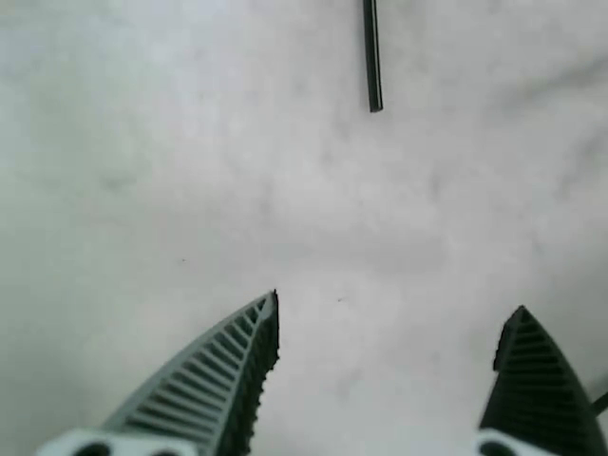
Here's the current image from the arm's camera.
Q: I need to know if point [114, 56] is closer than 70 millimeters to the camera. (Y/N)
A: N.
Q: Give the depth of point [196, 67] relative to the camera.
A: 141 millimeters.
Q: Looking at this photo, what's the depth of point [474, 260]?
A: 141 millimeters.
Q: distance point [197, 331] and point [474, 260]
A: 99 millimeters.
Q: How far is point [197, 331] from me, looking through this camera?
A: 155 millimeters.
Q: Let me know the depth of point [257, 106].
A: 141 millimeters.
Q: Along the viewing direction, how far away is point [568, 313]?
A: 140 millimeters.
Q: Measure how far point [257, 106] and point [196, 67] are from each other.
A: 24 millimeters.
